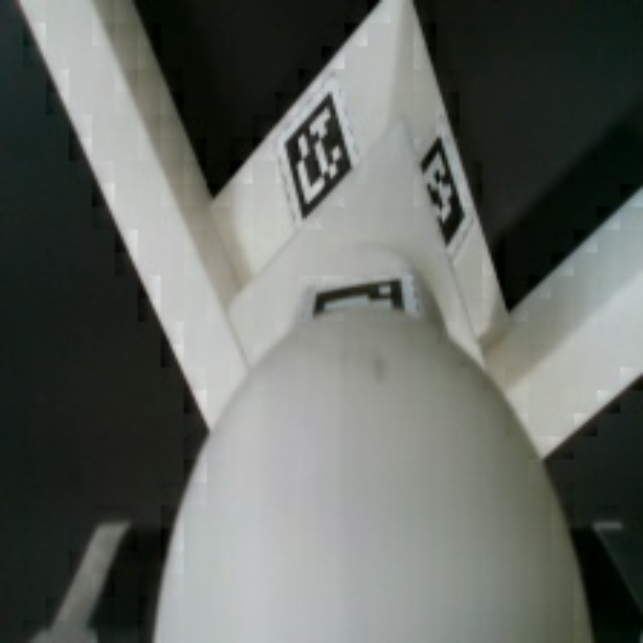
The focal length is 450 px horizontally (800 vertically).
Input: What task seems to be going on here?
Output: A smooth, rounded white object seems to be getting lined up with or fitted to a pale angled structure, though the exact task isn't clear.
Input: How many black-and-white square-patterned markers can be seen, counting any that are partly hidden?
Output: Three markers.
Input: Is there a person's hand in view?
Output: No, there is no hand in view.
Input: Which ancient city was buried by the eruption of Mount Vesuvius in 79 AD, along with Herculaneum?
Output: Pompeii was buried by that eruption.
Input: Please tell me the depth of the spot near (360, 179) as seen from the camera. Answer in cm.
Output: 12 centimeters
